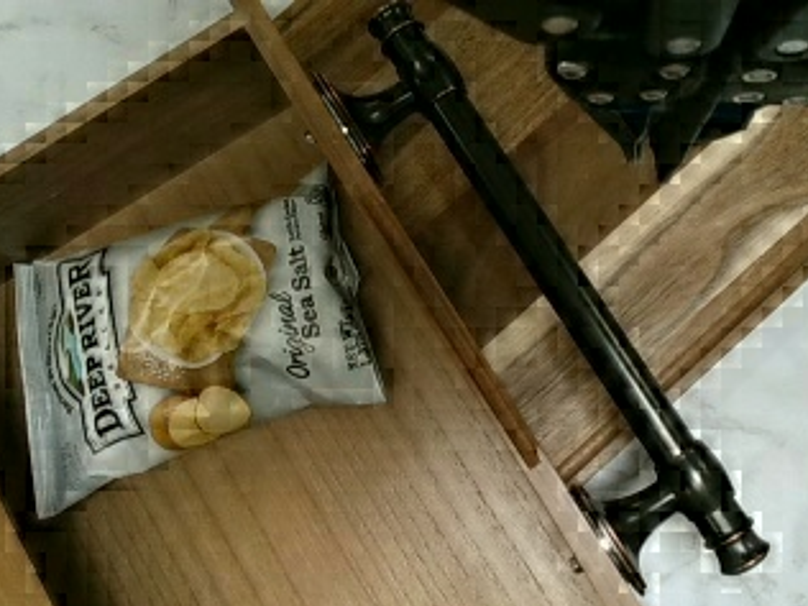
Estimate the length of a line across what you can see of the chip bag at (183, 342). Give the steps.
Real span: about 17.0 cm
Opposite edges: (24, 393), (355, 288)
Span in the image = sqrt((355 - 24)^2 + (393 - 288)^2) = 347 px
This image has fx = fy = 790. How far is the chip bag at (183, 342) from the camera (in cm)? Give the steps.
Distance from the camera = focal length * real span / span in the image = 790 * 17.0 / 347 = 38.7 cm
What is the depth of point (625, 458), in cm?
42.1
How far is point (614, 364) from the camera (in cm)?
35.5
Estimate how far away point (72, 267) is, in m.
0.40
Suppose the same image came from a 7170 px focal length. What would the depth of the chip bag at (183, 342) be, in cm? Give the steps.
Distance from the camera = focal length * real span / span in the image = 7170 * 17.0 / 347 = 351.3 cm
